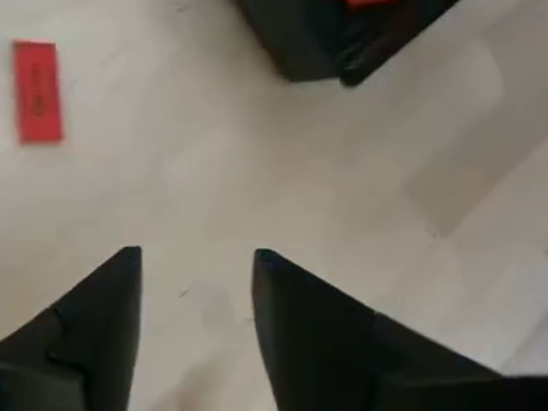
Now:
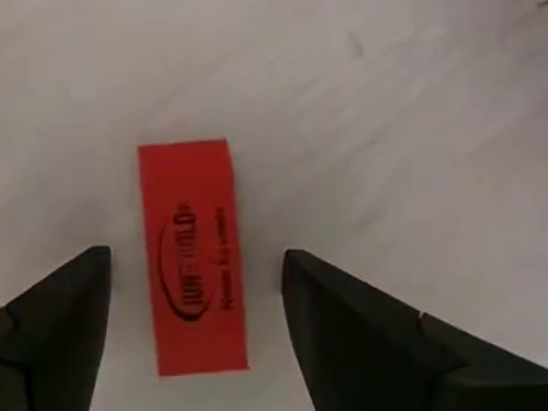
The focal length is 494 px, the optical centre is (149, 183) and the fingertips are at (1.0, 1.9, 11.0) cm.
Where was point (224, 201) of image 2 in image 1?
[52, 66]
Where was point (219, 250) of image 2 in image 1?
[50, 86]
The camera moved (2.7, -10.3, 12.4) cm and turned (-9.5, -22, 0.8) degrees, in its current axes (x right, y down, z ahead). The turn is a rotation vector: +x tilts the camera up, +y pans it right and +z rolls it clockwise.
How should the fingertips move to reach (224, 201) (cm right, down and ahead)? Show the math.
Same point in image 1: (52, 66)
Lens distortion: small
With the camera's turn undone = (52, 66) rotated by (9.5, 22, -0.8) degrees = (242, -25)
Parallax in y = -25 - 201 = -226 px
Pixels from centre = -25 - 183 = -208 px
Depth = (focal length * move down - pixels from centre * move ahead) / parallax = (494 * (-10.3) - (-208) * 12.4) / (-226) = (-5088.2 - (-2579.2)) / (-226) = -2509 / (-226) = 11.1 cm
Right of the camera = (x - centre x) * depth / focal length = (224 - 149) * 11.1 / 494 = 1.7 cm
Down from the camera = (y - centre y) * depth / focal length = (201 - 183) * 11.1 / 494 = 0.4 cm
Offset = (right, down, depth) - fingertips = (1.7, 0.4, 11.1) - (1.0, 1.9, 11.0) = (0.7, -1.5, 0.1) cm
Between the fingers? maybe
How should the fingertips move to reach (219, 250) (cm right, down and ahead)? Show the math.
Same point in image 1: (50, 86)
Lens distortion: small
With the camera's turn undone = (50, 86) rotated by (9.5, 22, -0.8) degrees = (240, -3)
Parallax in y = -3 - 250 = -253 px
Pixels from centre = -3 - 183 = -186 px
Depth = (focal length * move down - pixels from centre * move ahead) / parallax = (494 * (-10.3) - (-186) * 12.4) / (-253) = (-5088.2 - (-2306.4)) / (-253) = -2781.8 / (-253) = 11.0 cm
Right of the camera = (x - centre x) * depth / focal length = (219 - 149) * 11.0 / 494 = 1.6 cm
Down from the camera = (y - centre y) * depth / focal length = (250 - 183) * 11.0 / 494 = 1.5 cm
Offset = (right, down, depth) - fingertips = (1.6, 1.5, 11.0) - (1.0, 1.9, 11.0) = (0.6, -0.4, 0.0) cm
Between the fingers? yes
